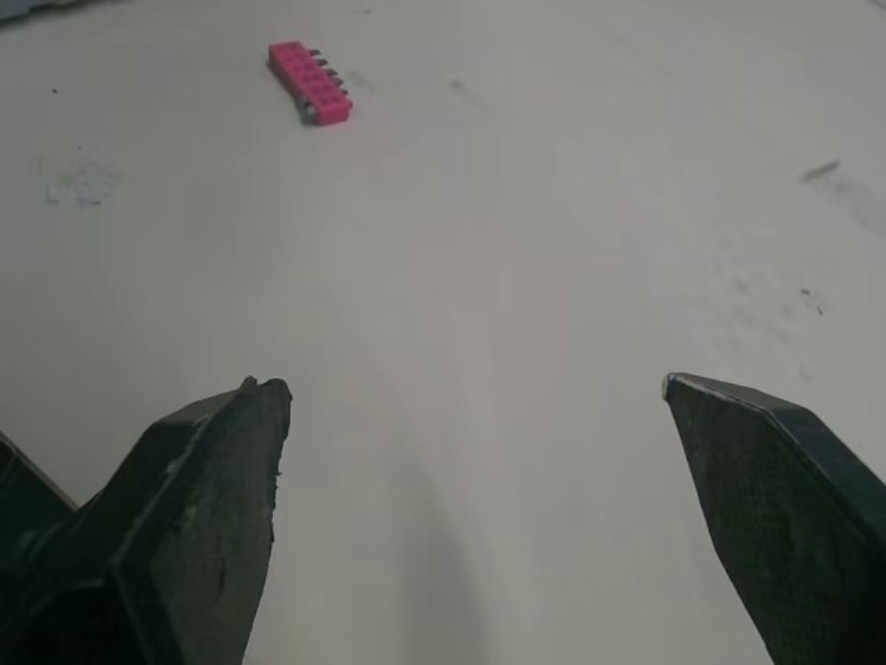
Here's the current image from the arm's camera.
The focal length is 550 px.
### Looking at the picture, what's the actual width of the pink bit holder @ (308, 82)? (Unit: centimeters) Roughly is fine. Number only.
2

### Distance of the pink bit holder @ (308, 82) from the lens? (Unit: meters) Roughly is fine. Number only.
0.23

